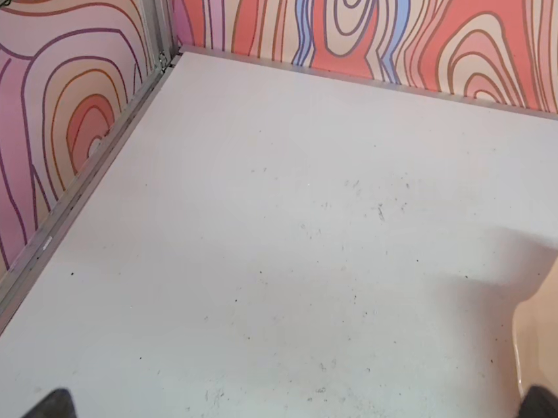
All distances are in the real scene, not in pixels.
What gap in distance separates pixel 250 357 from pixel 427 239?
0.21 m

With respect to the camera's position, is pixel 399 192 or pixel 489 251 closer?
pixel 489 251

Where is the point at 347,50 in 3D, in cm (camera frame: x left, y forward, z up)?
(-10.1, 61.9, 21.5)

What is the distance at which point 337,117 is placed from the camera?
56.8 cm

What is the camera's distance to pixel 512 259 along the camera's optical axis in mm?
450

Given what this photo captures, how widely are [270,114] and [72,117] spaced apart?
238mm

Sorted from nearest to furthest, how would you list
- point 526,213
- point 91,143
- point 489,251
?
point 489,251 < point 526,213 < point 91,143

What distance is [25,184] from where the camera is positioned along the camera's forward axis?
47.3 cm

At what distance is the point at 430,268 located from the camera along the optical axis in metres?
0.44

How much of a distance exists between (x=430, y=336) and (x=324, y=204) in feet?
0.53

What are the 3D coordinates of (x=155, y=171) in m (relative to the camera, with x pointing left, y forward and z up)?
(0.138, 0.502, 0.042)

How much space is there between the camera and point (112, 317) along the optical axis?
0.40 m

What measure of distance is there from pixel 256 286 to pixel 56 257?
7.62 inches

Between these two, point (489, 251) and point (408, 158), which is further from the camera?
point (408, 158)

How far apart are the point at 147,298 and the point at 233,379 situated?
107mm

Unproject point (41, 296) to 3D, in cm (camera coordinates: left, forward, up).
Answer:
(21.2, 41.2, -7.2)

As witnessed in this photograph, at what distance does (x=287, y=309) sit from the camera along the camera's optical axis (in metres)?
0.41

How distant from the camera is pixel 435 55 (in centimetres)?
59.5

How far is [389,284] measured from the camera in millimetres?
430

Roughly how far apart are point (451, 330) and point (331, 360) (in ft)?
0.37

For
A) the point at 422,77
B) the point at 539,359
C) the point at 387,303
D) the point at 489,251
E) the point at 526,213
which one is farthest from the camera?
the point at 422,77

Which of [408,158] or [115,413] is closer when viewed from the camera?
[115,413]

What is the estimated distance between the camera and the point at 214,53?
661mm
